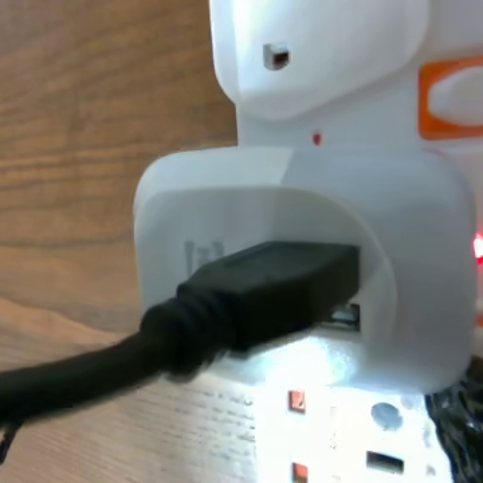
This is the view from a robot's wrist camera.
**In this wrist-cam shot, is the orange-framed switch located at (476, 98) right of the fingers?**
Yep.

**how far is the hand from the white adapter located at (310, 213) at the finger tips
Measure in cm.**
roughly 4.9 cm

**How far forward of the tool tip is the orange-framed switch located at (476, 98), along the tool axis, in cm?**
Close to 1.9 cm.

**wrist camera vertical offset from the gripper's centerline to the orange-framed switch located at (476, 98)
Measure in cm.**
About 6.1 cm up.

